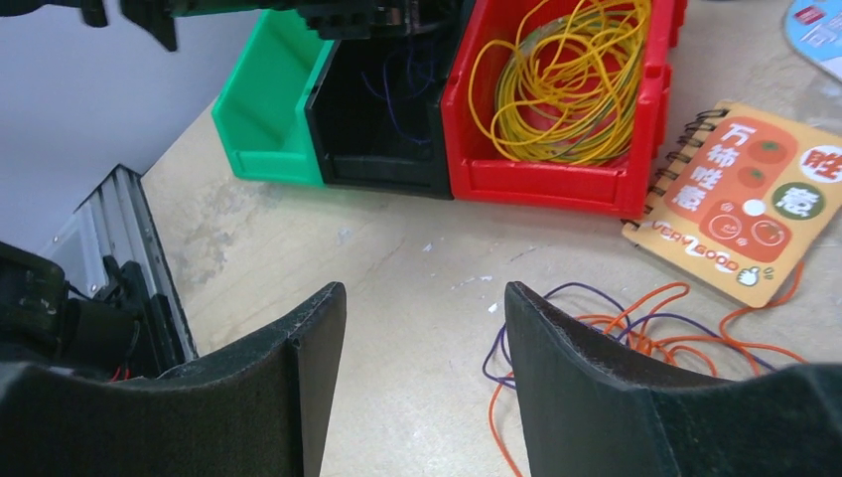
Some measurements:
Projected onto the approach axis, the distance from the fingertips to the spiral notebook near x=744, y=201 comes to 8.4 centimetres.
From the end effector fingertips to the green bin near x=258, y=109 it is 34.6 centimetres.
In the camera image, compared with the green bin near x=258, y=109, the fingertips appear lower.
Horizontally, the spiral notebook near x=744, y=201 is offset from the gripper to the right.
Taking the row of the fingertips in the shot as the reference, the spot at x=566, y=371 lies below it.
